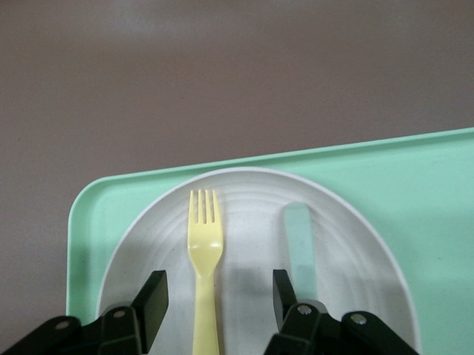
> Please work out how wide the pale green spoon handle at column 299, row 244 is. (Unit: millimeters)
16 mm
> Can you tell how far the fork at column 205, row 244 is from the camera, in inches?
7.9 in
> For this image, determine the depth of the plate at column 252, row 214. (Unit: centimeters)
20.7 cm
